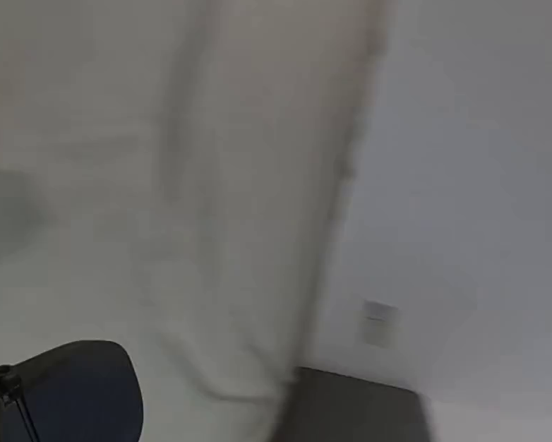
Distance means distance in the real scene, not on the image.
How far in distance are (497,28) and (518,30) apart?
0.268ft

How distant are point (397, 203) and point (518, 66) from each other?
651 mm

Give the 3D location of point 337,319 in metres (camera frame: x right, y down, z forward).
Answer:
(0.195, 0.331, 1.311)

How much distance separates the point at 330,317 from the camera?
131.6cm

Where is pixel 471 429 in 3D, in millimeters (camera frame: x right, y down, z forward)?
(629, 763, 1187)

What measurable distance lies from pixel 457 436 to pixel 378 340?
1.533 feet

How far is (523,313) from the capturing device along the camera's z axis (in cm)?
115.2

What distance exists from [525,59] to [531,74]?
58mm

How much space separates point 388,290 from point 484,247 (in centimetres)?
34.8

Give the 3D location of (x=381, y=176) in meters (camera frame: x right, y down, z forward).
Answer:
(0.344, -0.142, 1.277)

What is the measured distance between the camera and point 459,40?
1180 mm

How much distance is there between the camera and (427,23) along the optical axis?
1201 millimetres

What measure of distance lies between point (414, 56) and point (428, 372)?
3.574ft

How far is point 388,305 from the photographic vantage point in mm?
1270

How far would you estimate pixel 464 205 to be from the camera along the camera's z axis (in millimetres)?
1208

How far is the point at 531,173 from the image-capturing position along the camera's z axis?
113.7 cm

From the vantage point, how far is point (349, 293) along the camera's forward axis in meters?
1.302

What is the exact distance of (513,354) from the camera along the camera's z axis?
1.160 metres
